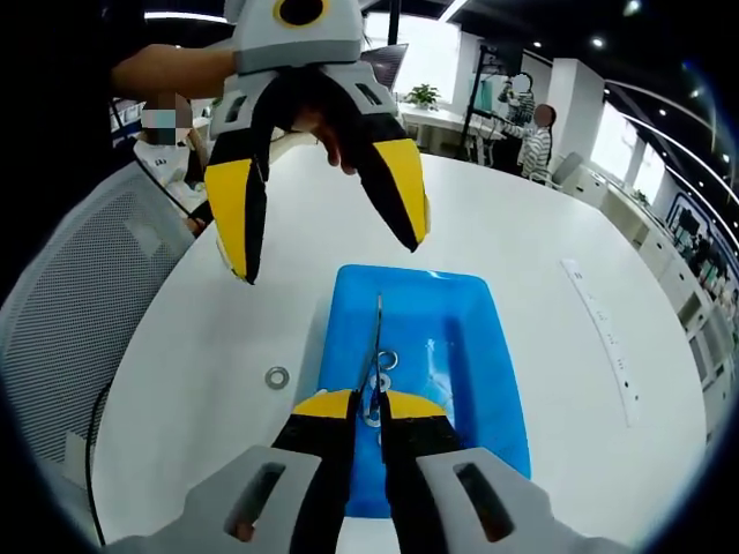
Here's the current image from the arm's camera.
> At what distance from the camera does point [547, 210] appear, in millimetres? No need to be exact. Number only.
474
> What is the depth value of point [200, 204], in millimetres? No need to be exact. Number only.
720
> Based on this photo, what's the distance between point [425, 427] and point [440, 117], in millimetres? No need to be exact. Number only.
2393
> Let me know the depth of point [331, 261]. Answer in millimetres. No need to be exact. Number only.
270
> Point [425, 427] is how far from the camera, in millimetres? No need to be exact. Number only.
72
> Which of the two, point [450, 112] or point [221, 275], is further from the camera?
point [450, 112]
